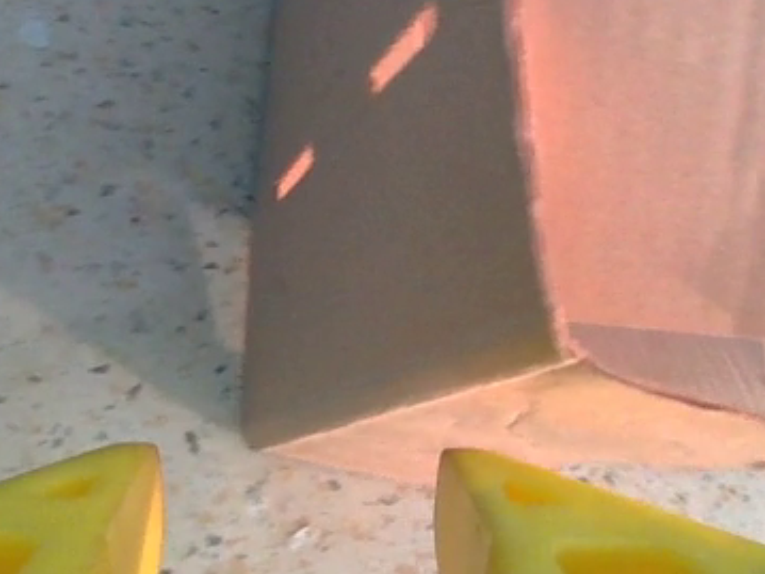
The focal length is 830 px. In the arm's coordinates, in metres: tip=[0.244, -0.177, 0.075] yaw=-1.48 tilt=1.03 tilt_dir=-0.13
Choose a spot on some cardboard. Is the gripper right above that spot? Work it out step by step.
Cardboard: pixel (570, 222)
Spot straight below the gripper: (175, 551)
Offset right in the picture: about 0.026 m
Offset up in the picture: about 0.029 m
Picture right, in the arm's axes = (cos(yaw), sin(yaw)) = (cos(-1.48), sin(-1.48)) = (0.091, -0.996)
Picture up, in the arm's axes = (-sin(yaw), cos(yaw)) = (0.996, 0.091)
Move = offset right * picture right + offset up * picture up = 0.026 * (0.091, -0.996) + 0.029 * (0.996, 0.091) = (0.031, -0.023) m
New position = tip + move = (0.244, -0.177) + (0.031, -0.023) = (0.275, -0.200) m
Length of the move = sqrt(0.031^2 + (-0.023)^2) = 0.039 m
Lined up (within 0.02 m)? 0.039 >= 0.02, so no
